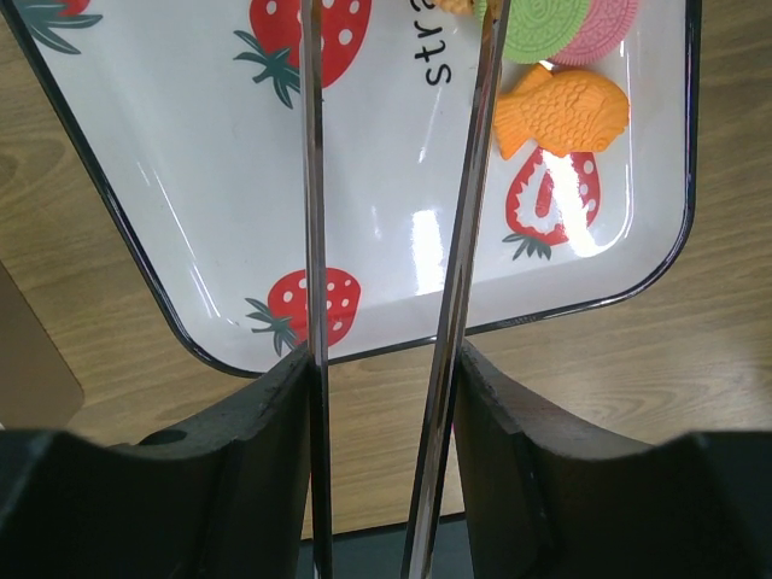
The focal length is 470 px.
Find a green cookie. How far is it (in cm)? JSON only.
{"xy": [543, 24], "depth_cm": 18.0}
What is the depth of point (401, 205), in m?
0.232
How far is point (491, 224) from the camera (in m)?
0.236
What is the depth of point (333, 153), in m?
0.220
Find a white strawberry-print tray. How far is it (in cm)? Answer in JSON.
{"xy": [175, 97], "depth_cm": 20.9}
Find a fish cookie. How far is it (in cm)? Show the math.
Position in the image: (574, 111)
Edge pixels: (559, 74), (563, 156)
Size in the image = sqrt((563 - 559)**2 + (156 - 74)**2) = 82 px
True size ~ 3.4 cm
Depth = focal length * true size / size in the image = 470 * 3.4 / 82 = 19.5 cm
